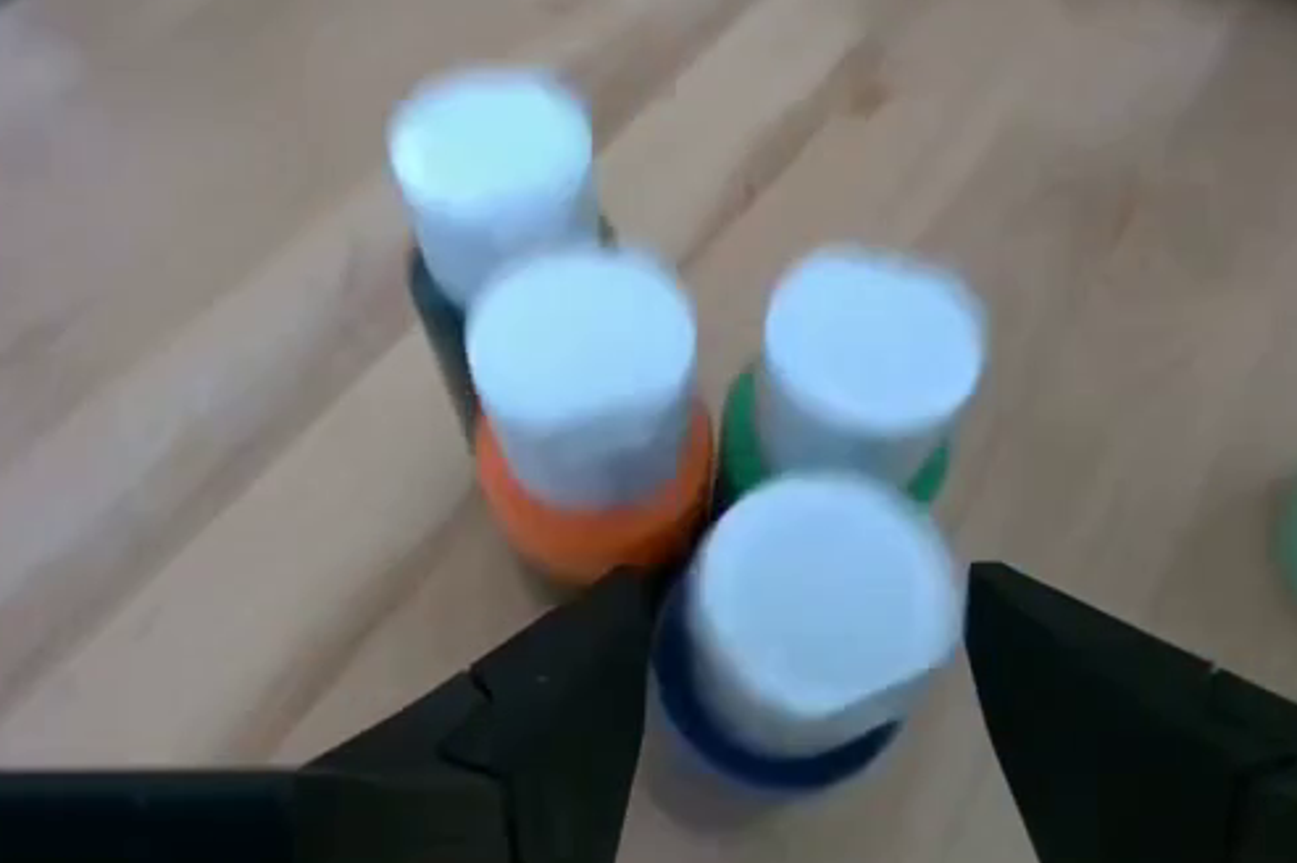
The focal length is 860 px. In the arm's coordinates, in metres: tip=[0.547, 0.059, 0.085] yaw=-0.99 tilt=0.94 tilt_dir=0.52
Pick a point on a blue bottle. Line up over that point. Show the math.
Blue bottle: pixel (782, 630)
Spot straight below the gripper: (804, 599)
Gap right in the image ≈ -0.006 m
Gap up in the image ≈ -0.011 m
Image right, in the arm's axes = (cos(yaw), sin(yaw)) = (cos(-0.99), sin(-0.99)) = (0.549, -0.836)
Image up, in the arm's axes = (-sin(yaw), cos(yaw)) = (0.836, 0.549)
Move = gap right × image right + gap up × image up = -0.006 × (0.549, -0.836) + (-0.011) × (0.836, 0.549) = (-0.012, -0.001) m
Target = tip + move = (0.547, 0.059) + (-0.012, -0.001) = (0.535, 0.058) m
Length of the move = √((-0.012)² + (-0.001)²) = 0.012 m
Lined up before moving (within 0.02 m)? 0.012 < 0.02, so yes
